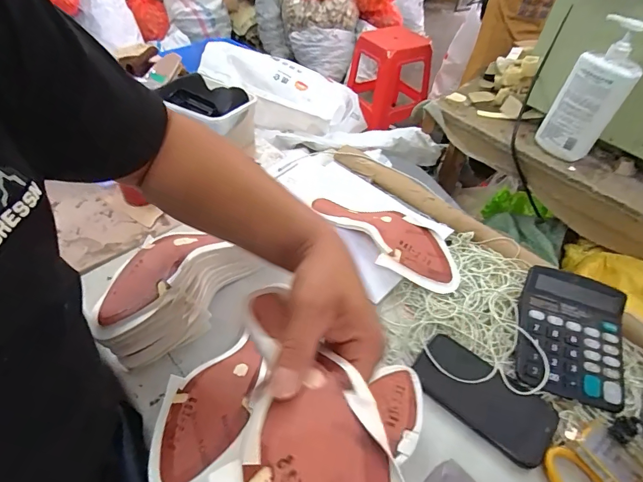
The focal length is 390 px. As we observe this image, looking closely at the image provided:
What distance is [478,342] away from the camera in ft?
1.560

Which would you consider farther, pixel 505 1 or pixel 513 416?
pixel 505 1

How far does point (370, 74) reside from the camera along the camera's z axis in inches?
105.49

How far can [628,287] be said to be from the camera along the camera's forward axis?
32.13 inches

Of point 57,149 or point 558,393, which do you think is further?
point 558,393

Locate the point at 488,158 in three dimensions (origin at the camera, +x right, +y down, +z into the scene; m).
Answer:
(0.415, -0.205, 0.973)

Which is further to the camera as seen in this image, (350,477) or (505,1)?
(505,1)

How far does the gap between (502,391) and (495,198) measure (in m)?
0.956

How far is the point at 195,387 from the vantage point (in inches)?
16.03

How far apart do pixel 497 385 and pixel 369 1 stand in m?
2.487

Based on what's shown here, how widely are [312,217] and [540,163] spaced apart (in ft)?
2.462

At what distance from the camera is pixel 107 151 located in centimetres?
35.7

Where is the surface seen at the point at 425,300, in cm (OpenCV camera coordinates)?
(13.7, 7.9, 51.6)

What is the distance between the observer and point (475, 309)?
49.9 centimetres

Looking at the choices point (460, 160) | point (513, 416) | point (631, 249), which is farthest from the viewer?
point (460, 160)

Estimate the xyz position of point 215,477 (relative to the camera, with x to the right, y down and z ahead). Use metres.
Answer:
(-0.061, 0.135, 0.221)

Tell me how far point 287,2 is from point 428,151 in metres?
1.883

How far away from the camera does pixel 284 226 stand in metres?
0.342

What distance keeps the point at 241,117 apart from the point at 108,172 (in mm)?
417

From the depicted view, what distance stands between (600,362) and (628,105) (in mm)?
640

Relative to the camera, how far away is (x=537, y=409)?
50.1cm

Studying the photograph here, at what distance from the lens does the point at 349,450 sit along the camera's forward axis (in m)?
0.220

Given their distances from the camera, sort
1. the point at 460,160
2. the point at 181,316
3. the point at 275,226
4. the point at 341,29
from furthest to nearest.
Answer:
the point at 341,29 → the point at 460,160 → the point at 181,316 → the point at 275,226
